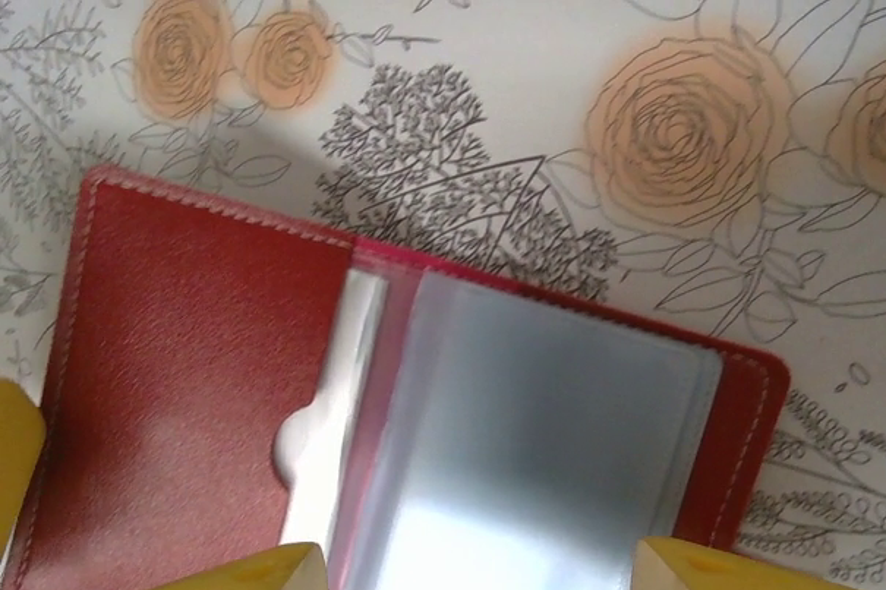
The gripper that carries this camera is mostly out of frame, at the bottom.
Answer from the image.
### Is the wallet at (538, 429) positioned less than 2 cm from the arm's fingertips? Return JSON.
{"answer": false}

